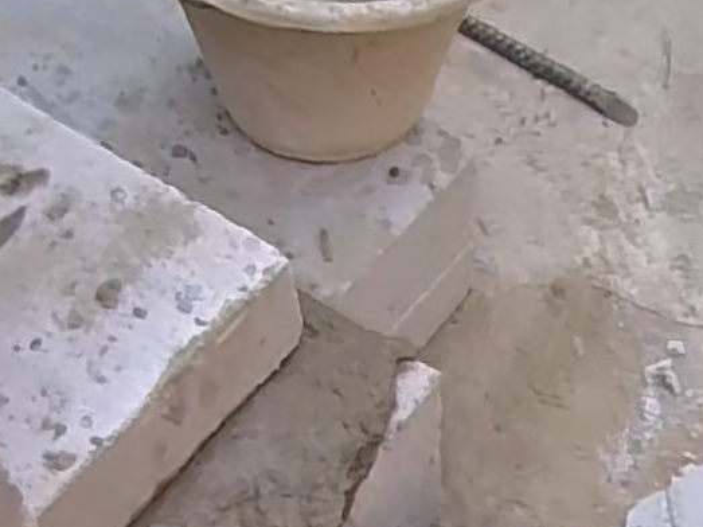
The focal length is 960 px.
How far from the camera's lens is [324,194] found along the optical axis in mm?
714

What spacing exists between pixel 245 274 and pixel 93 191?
113 millimetres

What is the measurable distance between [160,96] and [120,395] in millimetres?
394

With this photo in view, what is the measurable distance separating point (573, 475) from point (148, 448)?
0.387 meters

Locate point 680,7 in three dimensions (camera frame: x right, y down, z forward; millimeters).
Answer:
(379, -293, 1132)

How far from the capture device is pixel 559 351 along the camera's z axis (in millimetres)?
821

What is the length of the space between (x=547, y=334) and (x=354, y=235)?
238 mm

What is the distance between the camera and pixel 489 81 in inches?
41.86

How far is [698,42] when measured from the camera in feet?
3.568

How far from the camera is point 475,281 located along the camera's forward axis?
0.870 metres

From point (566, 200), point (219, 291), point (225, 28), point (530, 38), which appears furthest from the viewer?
point (530, 38)

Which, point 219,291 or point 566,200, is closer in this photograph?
point 219,291

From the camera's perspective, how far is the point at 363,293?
2.220ft

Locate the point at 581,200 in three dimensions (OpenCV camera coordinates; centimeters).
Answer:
(22.1, -5.9, 93.2)

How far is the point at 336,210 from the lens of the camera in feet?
2.300

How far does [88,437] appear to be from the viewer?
44.8cm

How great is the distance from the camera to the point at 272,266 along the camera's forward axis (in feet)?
1.661

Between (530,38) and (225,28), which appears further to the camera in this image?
(530,38)

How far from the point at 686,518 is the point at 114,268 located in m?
0.430

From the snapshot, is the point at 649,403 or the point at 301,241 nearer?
the point at 301,241

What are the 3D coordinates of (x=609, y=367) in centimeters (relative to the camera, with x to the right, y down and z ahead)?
(21.8, 8.8, 80.8)

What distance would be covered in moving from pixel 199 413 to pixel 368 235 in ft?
0.731

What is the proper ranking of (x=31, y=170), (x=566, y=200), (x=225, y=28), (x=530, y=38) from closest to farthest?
(x=31, y=170) < (x=225, y=28) < (x=566, y=200) < (x=530, y=38)
